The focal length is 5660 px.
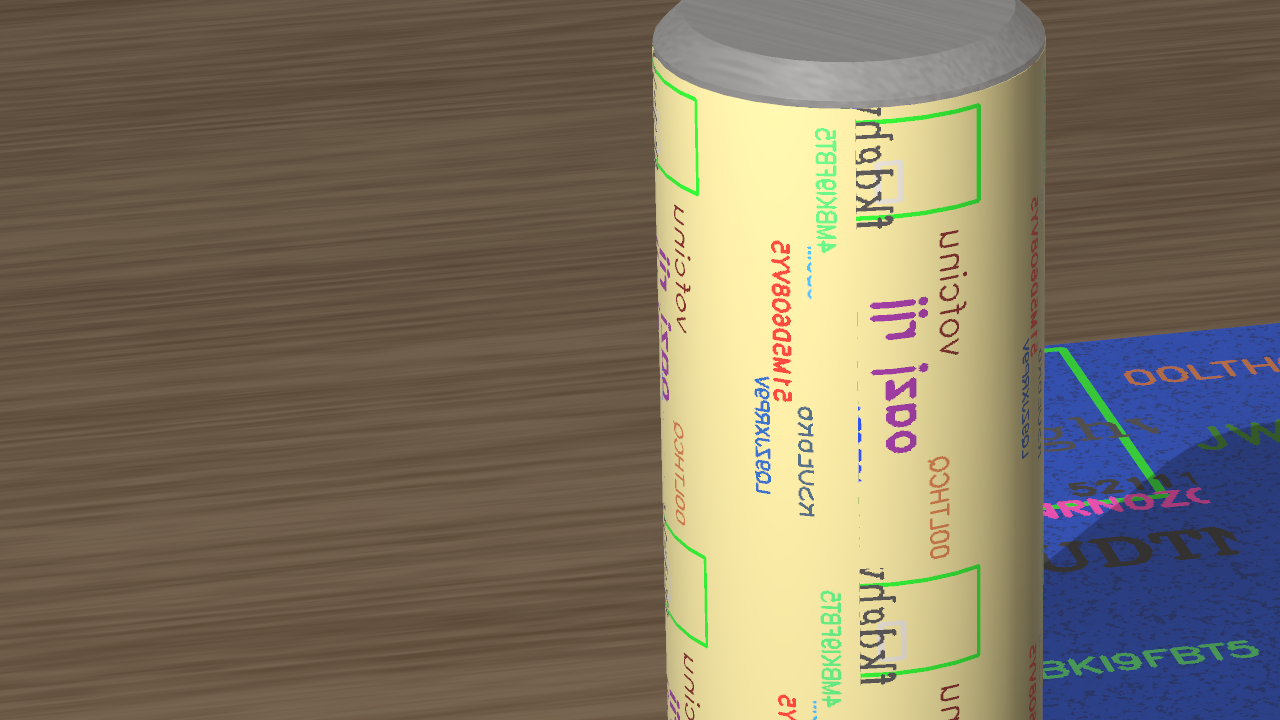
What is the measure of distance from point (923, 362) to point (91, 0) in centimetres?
262.6

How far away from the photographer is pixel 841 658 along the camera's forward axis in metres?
0.771

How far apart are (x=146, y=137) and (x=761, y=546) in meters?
2.384

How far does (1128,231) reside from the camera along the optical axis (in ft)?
9.725

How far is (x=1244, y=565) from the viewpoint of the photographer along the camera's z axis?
35.98 inches

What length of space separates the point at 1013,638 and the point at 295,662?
1.738 m

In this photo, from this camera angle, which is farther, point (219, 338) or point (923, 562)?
point (219, 338)

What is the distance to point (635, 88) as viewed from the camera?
318.5 centimetres

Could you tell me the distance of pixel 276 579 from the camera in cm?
258.7

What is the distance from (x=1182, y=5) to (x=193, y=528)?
2.903 feet

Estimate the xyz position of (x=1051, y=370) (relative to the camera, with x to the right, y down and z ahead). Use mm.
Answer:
(72, 2, 991)

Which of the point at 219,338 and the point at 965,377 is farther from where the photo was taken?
the point at 219,338

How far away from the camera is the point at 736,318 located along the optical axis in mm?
757

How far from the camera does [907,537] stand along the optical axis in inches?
30.10

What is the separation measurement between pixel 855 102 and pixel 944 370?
4.1 centimetres

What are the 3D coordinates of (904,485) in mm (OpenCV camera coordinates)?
(36, 17, 762)

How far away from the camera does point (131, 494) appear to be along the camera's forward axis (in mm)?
2679

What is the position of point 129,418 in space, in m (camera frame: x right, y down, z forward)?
(-0.249, 0.029, 2.764)

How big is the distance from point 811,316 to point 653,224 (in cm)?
223.8

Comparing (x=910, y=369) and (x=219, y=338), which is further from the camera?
(x=219, y=338)

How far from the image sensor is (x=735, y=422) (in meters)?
0.763
